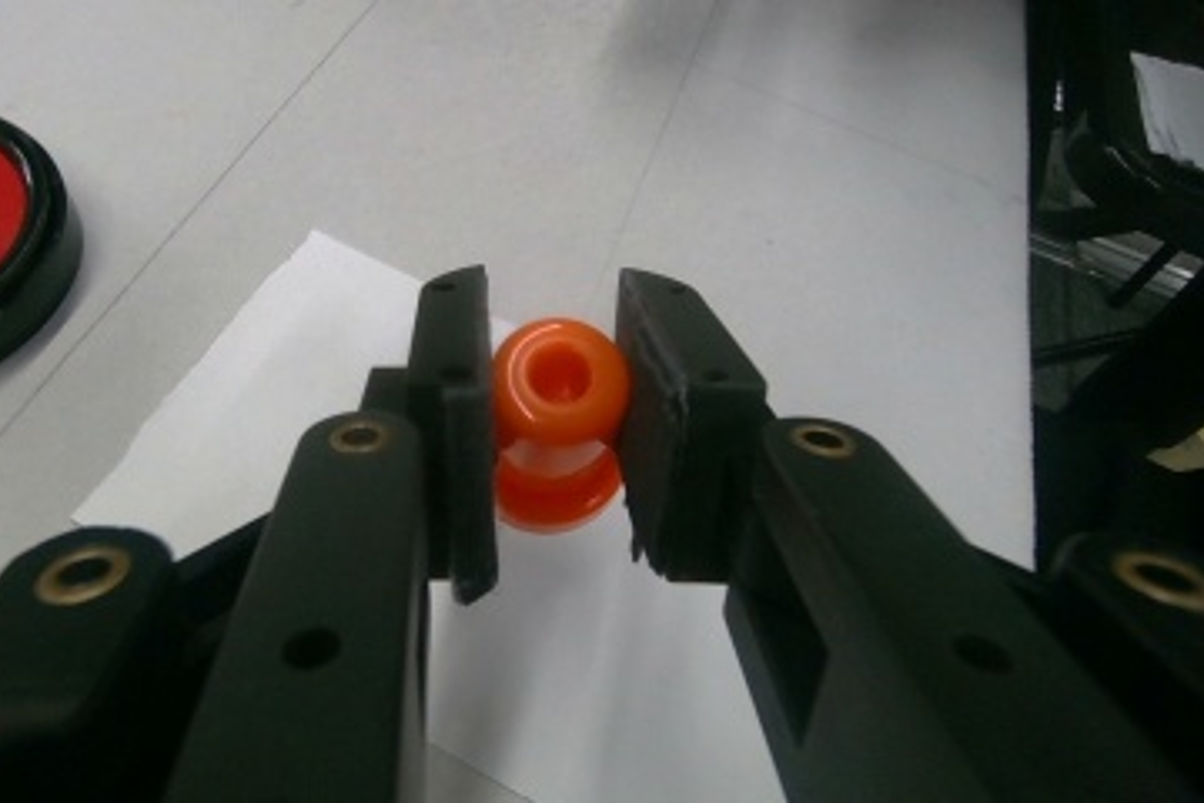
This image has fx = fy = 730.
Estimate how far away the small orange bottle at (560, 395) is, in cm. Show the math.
True size ~ 3.0 cm
Opposite edges: (560, 319), (560, 530)
Size in the image = 530 - 319 = 211 px
Depth = focal length * true size / size in the image = 730 * 3.0 / 211 = 10.4 cm
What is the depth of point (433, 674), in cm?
12.1
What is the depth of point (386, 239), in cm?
16.6
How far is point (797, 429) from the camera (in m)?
0.08
